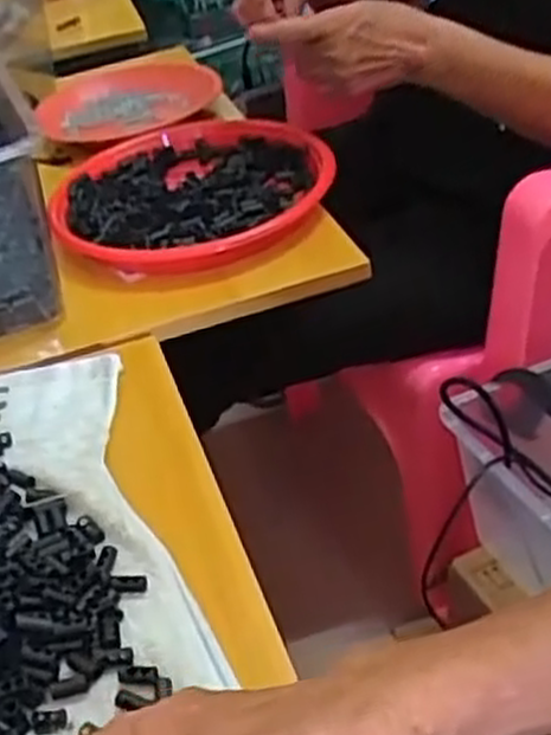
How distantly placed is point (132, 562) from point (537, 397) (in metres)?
0.435

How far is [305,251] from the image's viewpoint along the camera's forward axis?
744 millimetres

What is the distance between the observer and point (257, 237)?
724 mm

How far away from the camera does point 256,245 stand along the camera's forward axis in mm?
726

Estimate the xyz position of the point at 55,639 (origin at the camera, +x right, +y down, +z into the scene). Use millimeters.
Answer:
(-109, 135, 444)

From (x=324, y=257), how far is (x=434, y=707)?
0.460m

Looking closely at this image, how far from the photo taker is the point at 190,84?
103.6cm

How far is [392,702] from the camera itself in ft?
1.043

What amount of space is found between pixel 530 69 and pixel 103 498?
21.42 inches

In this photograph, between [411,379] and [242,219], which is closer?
[242,219]

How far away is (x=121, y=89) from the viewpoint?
1.052 meters

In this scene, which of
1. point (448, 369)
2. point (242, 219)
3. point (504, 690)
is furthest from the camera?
point (448, 369)

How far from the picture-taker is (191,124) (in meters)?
0.910

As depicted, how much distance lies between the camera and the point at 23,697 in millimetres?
422

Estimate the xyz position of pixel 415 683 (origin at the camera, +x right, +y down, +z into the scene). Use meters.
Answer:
(0.050, 0.113, 0.324)

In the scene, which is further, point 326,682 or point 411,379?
point 411,379

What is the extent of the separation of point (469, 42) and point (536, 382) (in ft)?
0.947

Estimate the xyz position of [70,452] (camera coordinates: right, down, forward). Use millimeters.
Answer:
(-129, 54, 574)

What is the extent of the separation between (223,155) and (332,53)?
14.0 centimetres

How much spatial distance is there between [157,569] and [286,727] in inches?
7.25

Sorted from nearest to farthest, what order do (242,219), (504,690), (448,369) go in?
(504,690), (242,219), (448,369)

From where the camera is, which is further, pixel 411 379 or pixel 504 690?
pixel 411 379

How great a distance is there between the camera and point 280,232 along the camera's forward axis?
28.96 inches
